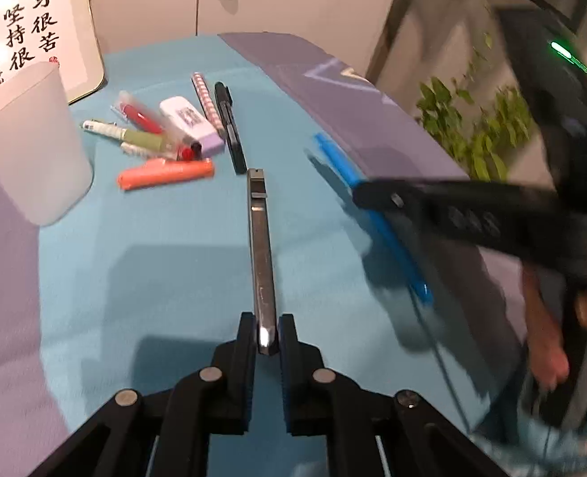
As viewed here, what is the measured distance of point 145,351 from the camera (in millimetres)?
112

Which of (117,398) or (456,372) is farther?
(456,372)

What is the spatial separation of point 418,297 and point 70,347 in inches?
8.23

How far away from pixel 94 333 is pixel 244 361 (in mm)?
91

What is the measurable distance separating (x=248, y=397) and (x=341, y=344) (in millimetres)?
76

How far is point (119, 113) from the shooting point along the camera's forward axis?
208 mm

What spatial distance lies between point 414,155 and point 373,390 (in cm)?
22.8

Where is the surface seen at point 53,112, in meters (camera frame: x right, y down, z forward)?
(-0.134, -0.076, 0.098)

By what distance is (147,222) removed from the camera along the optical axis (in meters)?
0.152

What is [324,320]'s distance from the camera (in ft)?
0.466

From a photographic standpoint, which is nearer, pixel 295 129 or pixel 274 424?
pixel 274 424

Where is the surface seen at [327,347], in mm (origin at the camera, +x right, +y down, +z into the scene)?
(18, 56, 134)

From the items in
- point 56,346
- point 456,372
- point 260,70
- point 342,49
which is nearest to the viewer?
point 56,346

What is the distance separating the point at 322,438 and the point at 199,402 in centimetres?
8.0

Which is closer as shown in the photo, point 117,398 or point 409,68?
point 117,398

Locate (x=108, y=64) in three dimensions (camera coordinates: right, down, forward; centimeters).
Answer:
(-25.6, -25.9, 26.8)

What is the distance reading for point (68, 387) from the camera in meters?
0.088

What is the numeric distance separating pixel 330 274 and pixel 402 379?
0.248 feet

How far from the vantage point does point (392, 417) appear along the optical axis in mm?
61

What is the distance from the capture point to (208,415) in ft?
0.202

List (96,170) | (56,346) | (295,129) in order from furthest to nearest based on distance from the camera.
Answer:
(295,129)
(96,170)
(56,346)

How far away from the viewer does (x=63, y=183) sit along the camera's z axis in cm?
13.0

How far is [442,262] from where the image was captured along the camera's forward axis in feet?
0.607
